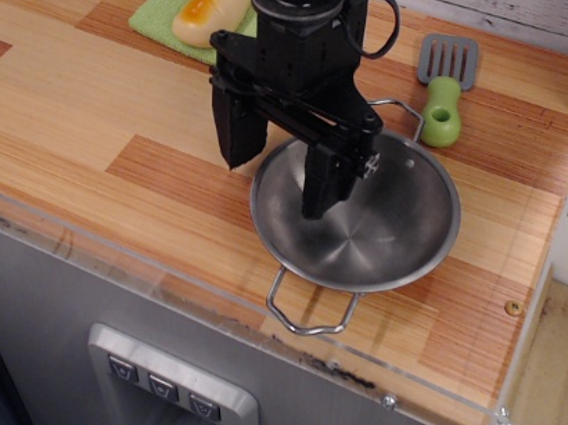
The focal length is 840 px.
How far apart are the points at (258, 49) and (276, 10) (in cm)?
3.6
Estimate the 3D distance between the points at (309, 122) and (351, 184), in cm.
4.0
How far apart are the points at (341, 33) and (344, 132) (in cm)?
4.4
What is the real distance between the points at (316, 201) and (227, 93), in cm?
6.7
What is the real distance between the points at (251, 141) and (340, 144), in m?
0.076
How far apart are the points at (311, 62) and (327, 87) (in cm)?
1.8
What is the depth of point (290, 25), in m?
0.356
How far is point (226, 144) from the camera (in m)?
0.427
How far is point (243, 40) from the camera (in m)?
0.409
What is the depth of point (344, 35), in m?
0.379
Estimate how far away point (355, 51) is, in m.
0.392
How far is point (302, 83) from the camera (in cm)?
37.2
